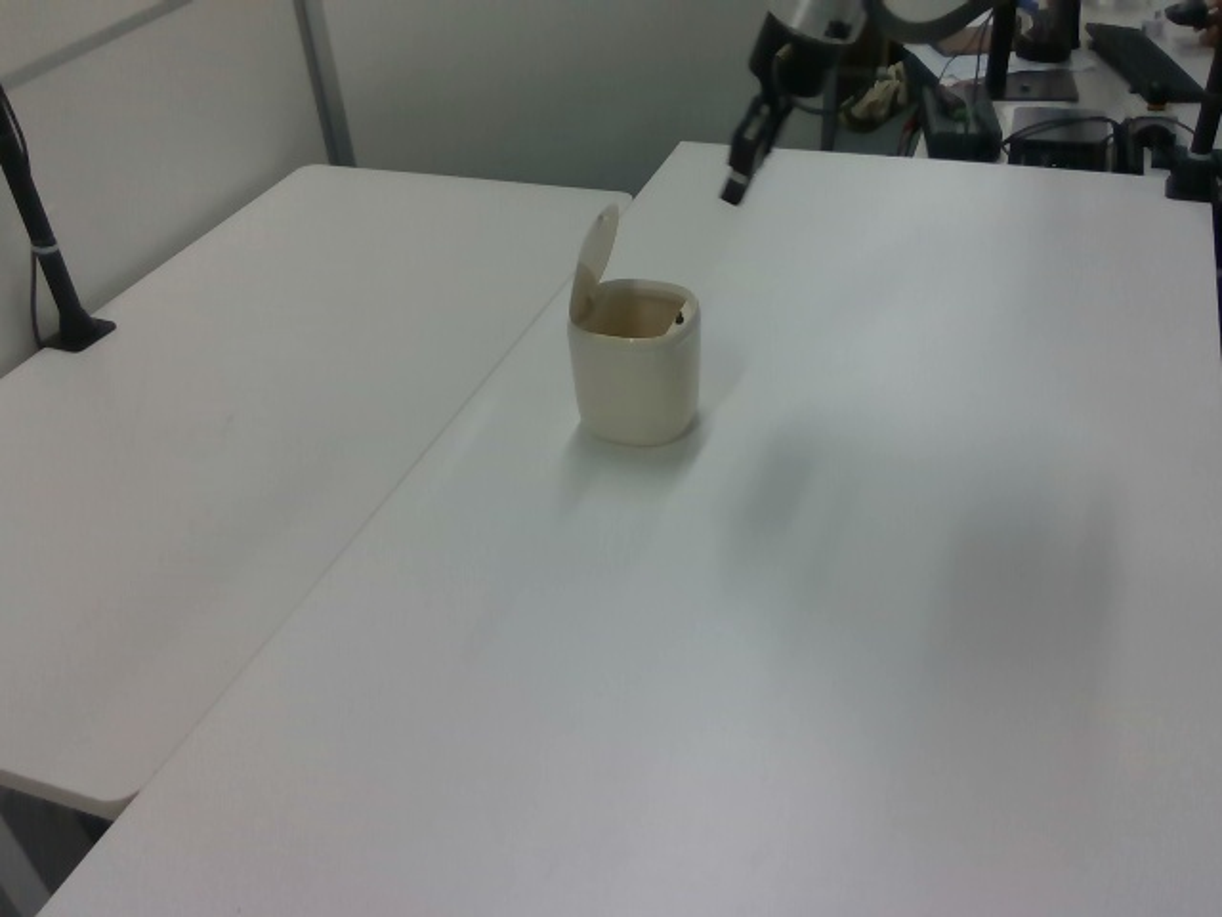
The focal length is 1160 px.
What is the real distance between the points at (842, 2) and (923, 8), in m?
0.129
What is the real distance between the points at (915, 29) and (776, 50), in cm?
16.7
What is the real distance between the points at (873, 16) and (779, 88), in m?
0.143
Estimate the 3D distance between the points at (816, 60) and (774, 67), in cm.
3.6
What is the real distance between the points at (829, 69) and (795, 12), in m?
0.067
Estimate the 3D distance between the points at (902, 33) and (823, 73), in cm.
14.6
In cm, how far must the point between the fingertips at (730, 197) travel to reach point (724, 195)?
0.9
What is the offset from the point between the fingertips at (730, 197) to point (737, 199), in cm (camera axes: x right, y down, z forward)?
0.6, 0.4, -0.9
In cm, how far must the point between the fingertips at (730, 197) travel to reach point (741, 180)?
3.2
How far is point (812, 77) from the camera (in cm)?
101.7
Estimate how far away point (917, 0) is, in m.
0.849
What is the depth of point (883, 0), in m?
0.863
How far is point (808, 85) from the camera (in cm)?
102.1
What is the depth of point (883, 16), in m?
0.874
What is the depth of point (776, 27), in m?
1.012
